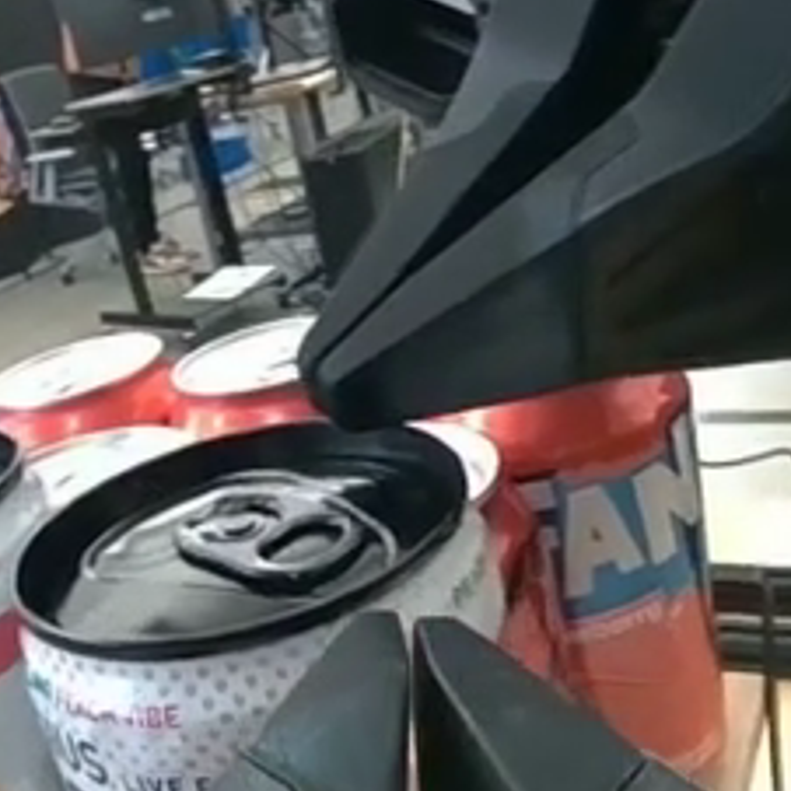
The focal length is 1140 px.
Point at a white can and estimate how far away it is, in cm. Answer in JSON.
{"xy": [288, 526], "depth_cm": 13.3}
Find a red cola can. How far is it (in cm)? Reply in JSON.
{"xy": [236, 383], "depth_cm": 29.0}
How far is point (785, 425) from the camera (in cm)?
264.4
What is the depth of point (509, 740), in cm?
7.7
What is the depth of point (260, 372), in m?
0.291
